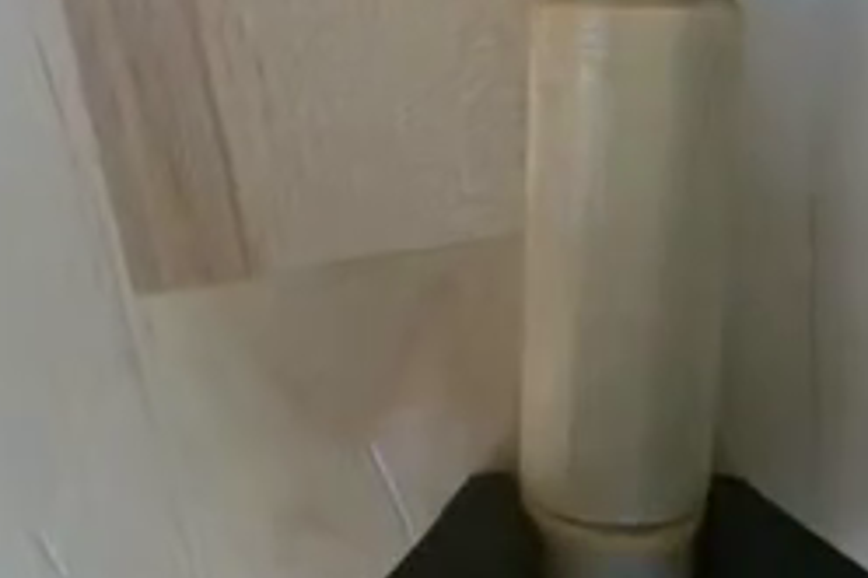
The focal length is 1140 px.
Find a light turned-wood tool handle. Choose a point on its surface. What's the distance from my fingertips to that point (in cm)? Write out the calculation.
Where the fingertips would meet: pixel (612, 526), depth ~ 11.0 cm
Light turned-wood tool handle: pixel (628, 145), depth ~ 8.3 cm
Ahead = object depth - fingertip depth = 8.3 - 11.0 = -2.7 cm
Right of the fingertips ~ -0.1 cm
Down from the fingertips ~ -3.2 cm
Total distance = sqrt(ahead**2 + right**2 + down**2) = sqrt((-2.7)**2 + (-0.1)**2 + (-3.2)**2) = 4.2 cm
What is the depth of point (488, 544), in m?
0.086
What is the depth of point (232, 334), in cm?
9.1
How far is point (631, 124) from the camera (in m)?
0.082
